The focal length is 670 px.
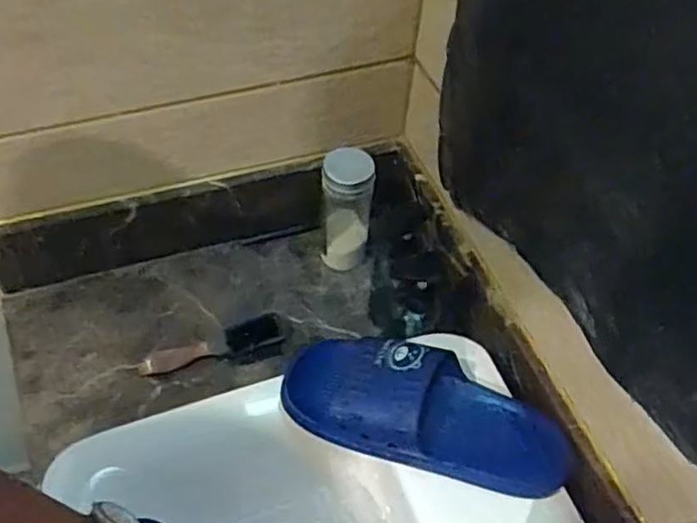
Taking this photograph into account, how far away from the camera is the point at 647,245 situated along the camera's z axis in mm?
428

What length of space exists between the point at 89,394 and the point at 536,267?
49.6 centimetres

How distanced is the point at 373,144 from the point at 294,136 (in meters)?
0.105

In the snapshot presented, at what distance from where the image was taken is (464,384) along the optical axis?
61.0 cm

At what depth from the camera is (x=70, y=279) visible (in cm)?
80.0

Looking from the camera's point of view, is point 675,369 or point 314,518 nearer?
point 675,369

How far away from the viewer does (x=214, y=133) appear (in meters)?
0.750

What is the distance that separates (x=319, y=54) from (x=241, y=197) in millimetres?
190

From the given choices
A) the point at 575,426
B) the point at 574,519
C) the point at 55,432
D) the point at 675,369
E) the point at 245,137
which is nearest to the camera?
the point at 675,369

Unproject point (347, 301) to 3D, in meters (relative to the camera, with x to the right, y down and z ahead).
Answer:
(-0.001, 0.051, 0.813)

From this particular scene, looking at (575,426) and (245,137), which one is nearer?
(575,426)

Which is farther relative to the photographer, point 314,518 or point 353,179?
point 353,179

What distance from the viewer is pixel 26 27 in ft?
1.967

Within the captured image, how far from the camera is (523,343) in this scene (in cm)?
68.2

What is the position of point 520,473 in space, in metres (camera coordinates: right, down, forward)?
(0.153, 0.188, 0.575)

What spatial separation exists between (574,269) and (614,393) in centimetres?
19.8

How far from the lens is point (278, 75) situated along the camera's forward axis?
724 mm

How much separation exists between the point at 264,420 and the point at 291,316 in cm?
18.5

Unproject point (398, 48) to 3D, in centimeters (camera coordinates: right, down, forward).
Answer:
(5.4, -22.2, 75.4)

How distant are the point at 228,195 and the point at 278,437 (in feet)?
1.014

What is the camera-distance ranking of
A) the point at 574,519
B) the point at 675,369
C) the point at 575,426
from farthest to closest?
the point at 575,426, the point at 574,519, the point at 675,369

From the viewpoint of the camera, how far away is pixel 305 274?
0.835 meters

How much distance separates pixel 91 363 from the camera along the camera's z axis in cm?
74.6
